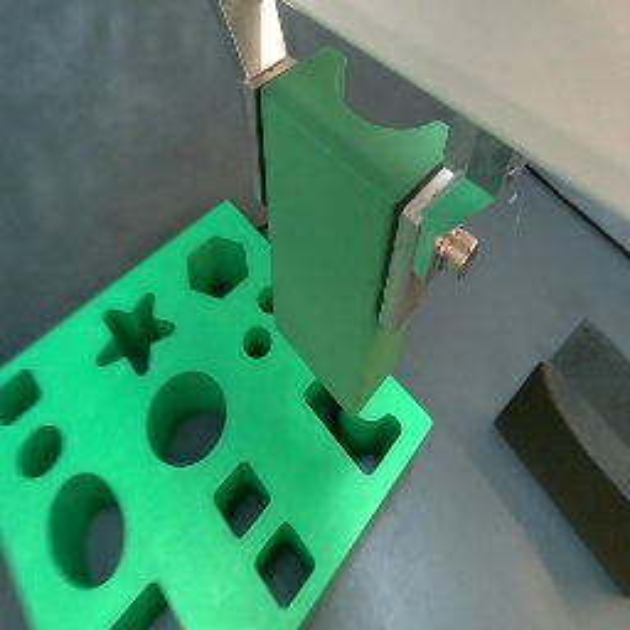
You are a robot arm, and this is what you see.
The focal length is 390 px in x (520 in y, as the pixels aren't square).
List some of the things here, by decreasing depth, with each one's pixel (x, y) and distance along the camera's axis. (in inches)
green shape sorter board: [163, 446], 11.1 in
black curved block: [569, 419], 10.0 in

